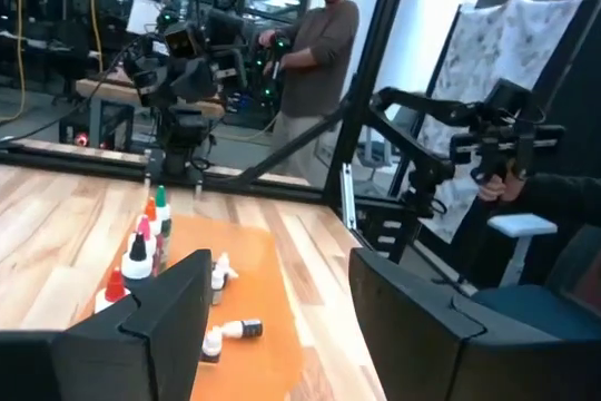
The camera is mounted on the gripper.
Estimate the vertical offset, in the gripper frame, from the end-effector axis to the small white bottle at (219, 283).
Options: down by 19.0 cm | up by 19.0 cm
down by 19.0 cm
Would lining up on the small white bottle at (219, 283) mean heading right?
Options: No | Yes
No
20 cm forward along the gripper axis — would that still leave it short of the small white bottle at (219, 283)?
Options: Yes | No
Yes
